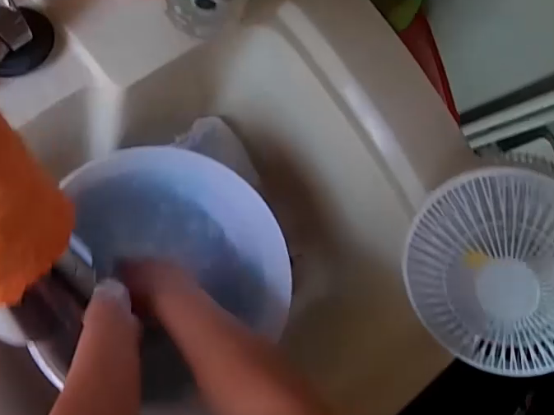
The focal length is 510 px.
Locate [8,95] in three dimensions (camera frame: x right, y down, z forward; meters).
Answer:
(-0.237, -0.110, 0.410)

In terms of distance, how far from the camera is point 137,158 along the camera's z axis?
531mm

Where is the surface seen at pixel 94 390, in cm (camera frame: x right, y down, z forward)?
(-13.7, 14.3, 35.7)

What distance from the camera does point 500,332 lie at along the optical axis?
1.502 feet

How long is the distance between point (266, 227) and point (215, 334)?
12.3 cm

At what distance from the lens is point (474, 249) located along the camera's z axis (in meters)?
0.430

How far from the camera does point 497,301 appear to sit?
17.44 inches

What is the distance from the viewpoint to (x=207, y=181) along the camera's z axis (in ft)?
1.782

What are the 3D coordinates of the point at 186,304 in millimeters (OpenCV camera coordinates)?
(-87, 94, 484)

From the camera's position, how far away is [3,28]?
371mm

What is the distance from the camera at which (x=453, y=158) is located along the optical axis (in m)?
0.554

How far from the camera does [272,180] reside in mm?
678

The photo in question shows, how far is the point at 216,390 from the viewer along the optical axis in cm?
39.1
